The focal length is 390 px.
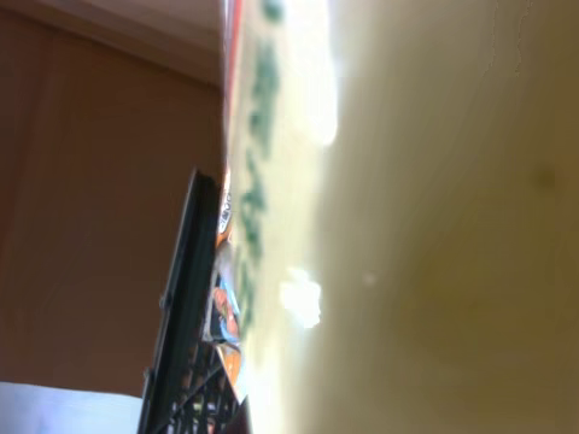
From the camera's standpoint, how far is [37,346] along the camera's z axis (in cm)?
83.1

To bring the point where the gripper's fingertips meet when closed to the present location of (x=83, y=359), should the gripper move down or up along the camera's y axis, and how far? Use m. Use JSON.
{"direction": "down", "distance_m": 0.266}

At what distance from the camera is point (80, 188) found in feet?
2.628

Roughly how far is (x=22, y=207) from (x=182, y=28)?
1.505 ft

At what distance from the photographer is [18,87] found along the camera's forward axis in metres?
0.748

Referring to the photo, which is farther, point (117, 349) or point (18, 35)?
point (117, 349)

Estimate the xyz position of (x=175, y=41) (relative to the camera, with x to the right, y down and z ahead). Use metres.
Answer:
(-0.207, -0.322, 0.731)

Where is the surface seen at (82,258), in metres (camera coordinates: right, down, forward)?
(-0.415, 0.084, 0.820)

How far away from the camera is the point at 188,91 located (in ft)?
2.668

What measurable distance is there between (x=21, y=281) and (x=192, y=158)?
40.9cm

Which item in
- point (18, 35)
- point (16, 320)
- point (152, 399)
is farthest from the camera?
point (16, 320)

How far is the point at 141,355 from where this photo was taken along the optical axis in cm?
87.6

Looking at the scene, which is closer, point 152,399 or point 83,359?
point 152,399

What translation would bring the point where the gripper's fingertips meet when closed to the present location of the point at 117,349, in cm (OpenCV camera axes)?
(-37.2, 24.8, 76.8)

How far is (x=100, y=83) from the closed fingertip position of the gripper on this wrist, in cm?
82.7

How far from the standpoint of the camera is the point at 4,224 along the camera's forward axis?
783mm

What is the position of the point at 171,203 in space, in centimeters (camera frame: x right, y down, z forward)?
(-24.4, -2.9, 84.2)

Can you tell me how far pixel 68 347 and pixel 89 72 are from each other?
556 mm

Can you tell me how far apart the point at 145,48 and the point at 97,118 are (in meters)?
0.166

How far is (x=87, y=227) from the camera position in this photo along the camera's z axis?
81.5 centimetres

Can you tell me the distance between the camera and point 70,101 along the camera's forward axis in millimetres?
771

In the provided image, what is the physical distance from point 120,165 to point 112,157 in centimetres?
2.1

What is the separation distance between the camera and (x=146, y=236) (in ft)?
2.757

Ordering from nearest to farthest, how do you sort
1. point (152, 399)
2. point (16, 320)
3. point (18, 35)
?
point (152, 399) < point (18, 35) < point (16, 320)

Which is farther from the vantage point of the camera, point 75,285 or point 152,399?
point 75,285

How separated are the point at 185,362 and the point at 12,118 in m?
0.579
